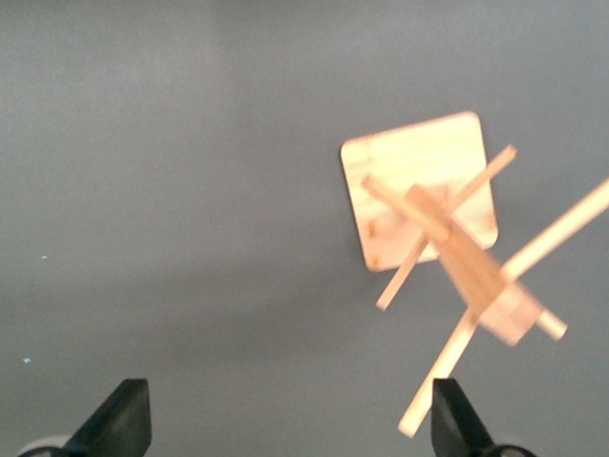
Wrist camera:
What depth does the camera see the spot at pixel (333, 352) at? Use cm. 63.7
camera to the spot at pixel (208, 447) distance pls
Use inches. 26.9
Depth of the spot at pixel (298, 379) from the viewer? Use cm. 64.9
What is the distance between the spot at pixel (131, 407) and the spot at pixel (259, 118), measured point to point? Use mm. 468
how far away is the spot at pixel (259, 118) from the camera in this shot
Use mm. 569
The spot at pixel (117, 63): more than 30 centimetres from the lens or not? Yes
